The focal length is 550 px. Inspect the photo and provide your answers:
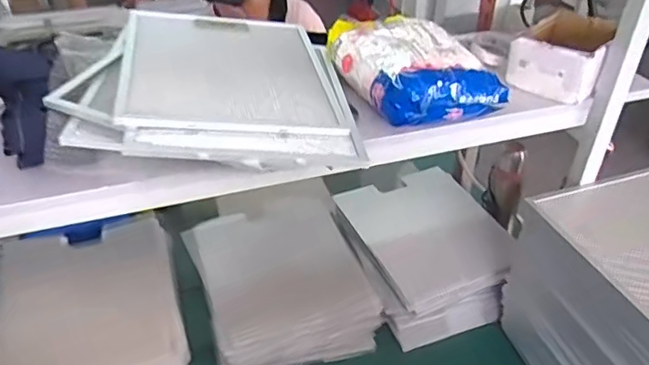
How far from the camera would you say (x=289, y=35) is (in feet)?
2.94

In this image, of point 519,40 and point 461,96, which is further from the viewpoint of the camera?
point 519,40

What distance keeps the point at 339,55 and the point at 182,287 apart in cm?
56.4

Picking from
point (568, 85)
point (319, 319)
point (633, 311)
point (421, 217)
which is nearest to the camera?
point (633, 311)

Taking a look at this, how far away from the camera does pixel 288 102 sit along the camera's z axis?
72.4 centimetres

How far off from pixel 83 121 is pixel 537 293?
722 mm

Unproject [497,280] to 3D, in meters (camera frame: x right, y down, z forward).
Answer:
(0.315, 0.179, 0.995)

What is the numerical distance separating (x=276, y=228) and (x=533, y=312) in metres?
0.52

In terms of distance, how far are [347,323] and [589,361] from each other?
0.40 m

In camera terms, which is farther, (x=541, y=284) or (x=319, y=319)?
(x=319, y=319)

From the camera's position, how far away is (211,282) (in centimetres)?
102.7

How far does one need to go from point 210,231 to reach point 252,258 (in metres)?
0.11

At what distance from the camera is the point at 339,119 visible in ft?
2.33

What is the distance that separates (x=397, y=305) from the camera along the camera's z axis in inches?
40.35

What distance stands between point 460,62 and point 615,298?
0.38 m

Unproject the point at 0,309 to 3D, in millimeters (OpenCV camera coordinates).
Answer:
(-540, 213, 930)

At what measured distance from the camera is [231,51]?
0.80m

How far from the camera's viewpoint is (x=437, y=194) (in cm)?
120.0

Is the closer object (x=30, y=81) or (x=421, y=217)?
(x=30, y=81)

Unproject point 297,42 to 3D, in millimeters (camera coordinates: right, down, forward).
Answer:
(-43, -224, 879)

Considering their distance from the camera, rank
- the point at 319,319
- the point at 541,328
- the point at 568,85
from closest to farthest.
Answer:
the point at 568,85, the point at 541,328, the point at 319,319

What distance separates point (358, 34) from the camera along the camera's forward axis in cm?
83.1

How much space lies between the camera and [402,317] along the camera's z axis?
1021mm
